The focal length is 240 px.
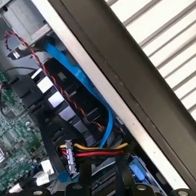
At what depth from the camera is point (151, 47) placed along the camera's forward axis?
1.197 ft

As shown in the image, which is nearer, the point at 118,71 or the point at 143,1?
the point at 118,71

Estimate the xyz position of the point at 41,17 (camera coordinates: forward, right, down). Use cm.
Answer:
(25.7, -6.1, -8.7)

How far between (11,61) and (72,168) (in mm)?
241

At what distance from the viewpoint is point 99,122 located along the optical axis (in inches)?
10.13

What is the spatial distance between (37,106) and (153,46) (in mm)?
201

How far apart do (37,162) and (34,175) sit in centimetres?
5.4

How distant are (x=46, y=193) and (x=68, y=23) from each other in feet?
0.443

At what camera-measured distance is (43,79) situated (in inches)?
10.39

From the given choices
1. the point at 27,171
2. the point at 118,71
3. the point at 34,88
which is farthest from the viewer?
the point at 27,171

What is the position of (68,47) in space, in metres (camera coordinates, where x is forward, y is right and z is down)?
(0.190, -0.024, -0.040)

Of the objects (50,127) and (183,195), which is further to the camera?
(50,127)

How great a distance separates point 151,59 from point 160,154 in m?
0.204

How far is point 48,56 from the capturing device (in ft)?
0.853

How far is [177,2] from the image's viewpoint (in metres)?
0.365

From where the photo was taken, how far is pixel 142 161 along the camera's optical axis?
21.1cm

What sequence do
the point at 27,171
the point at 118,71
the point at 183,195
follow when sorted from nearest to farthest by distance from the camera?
the point at 183,195, the point at 118,71, the point at 27,171

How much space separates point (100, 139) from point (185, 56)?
0.653 feet

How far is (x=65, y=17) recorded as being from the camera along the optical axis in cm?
18.9

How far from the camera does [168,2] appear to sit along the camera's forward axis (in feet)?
1.196

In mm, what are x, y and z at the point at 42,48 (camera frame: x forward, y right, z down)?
(225, -53, -47)

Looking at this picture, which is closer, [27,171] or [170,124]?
[170,124]

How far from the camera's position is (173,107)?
7.52 inches
